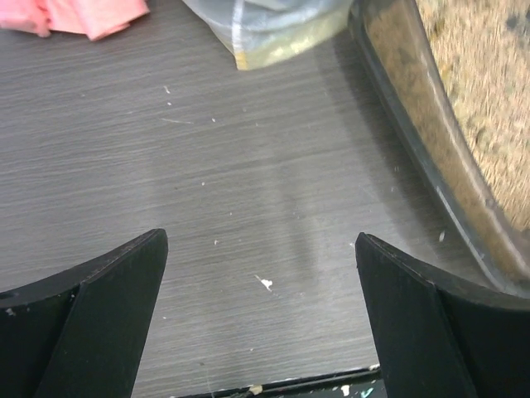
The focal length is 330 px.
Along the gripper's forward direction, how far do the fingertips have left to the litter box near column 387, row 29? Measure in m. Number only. 0.211
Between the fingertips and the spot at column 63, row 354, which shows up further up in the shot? the fingertips
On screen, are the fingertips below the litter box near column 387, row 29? yes
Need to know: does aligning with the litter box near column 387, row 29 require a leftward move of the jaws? no
